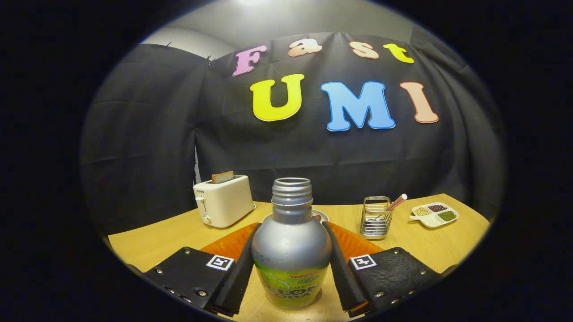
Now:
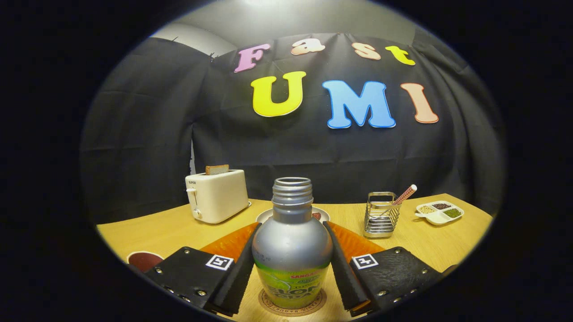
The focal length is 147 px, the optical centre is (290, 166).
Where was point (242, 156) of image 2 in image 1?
[245, 161]
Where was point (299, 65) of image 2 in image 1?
[297, 67]
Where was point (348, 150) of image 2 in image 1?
[348, 152]
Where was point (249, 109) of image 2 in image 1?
[250, 113]
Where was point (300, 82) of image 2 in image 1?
[299, 85]
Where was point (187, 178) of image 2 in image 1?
[195, 187]
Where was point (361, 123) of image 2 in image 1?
[360, 125]
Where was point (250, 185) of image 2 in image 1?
[253, 189]
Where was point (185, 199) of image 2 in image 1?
[193, 205]
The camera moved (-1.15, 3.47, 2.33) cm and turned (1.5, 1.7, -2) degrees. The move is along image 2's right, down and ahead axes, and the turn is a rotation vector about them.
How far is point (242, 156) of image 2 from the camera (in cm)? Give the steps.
Match in image 1: (245, 161)
Lens distortion: small
Corrected for the turn = (245, 161) rotated by (-1.5, -1.7, 2) degrees = (240, 163)
Shift in y = 163 - 156 = 7 px, too small to triangulate
Depth ~ 73.7 cm
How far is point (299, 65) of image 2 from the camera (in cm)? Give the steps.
Match in image 1: (297, 67)
Lens distortion: too large to triangulate
Depth ~ 63.2 cm
